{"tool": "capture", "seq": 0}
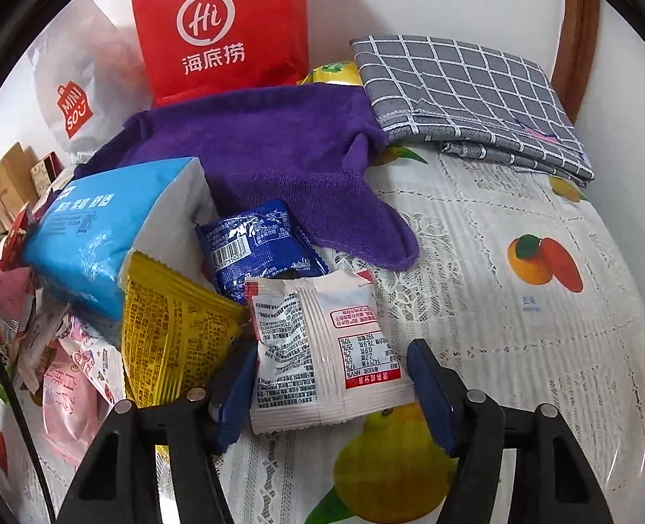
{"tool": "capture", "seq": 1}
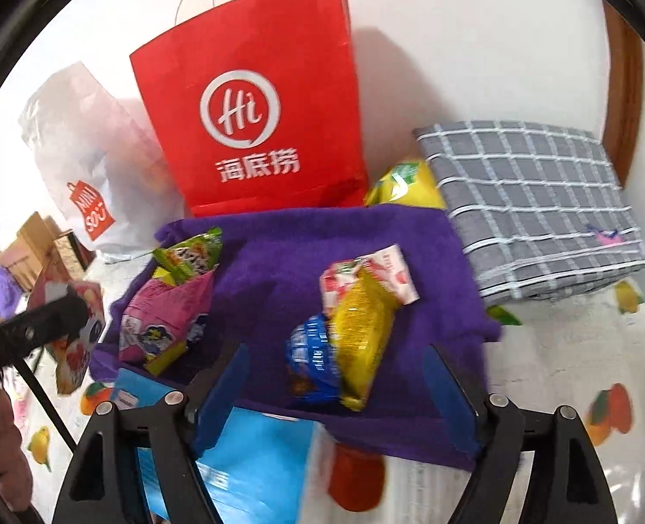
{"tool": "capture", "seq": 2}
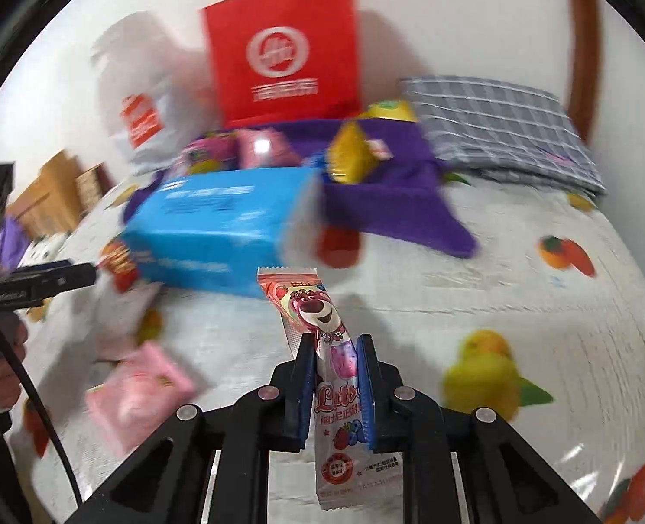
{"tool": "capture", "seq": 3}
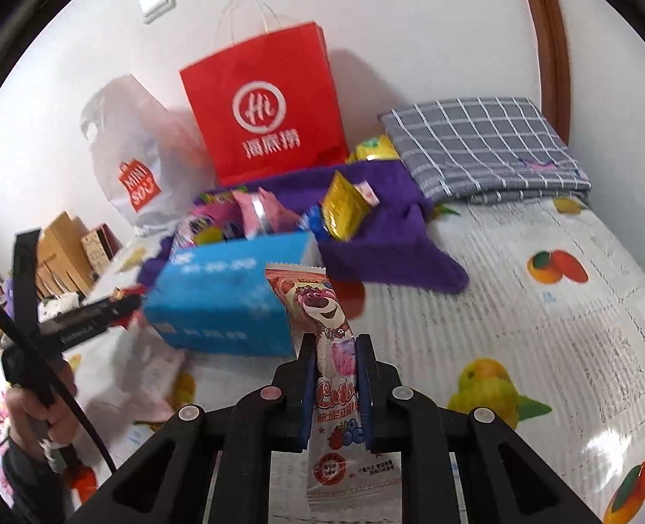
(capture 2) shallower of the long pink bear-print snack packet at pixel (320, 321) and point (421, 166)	long pink bear-print snack packet at pixel (320, 321)
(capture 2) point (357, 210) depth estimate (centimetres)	21
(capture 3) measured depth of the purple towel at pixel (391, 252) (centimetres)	22
